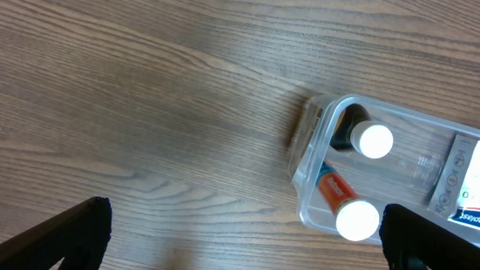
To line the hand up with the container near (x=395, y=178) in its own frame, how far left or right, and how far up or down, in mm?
Move the gripper 202 millimeters to the right and 172 millimeters down.
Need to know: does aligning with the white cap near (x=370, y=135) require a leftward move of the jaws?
No.
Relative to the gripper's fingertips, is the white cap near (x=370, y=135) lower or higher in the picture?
In the picture, the white cap near (x=370, y=135) appears higher than the gripper's fingertips.
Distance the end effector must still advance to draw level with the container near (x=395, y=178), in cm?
23.0 centimeters from the fingertips.
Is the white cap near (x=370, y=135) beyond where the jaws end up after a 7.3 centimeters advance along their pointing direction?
Yes.
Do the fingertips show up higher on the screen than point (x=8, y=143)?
No.
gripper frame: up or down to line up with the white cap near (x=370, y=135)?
The gripper should go down.
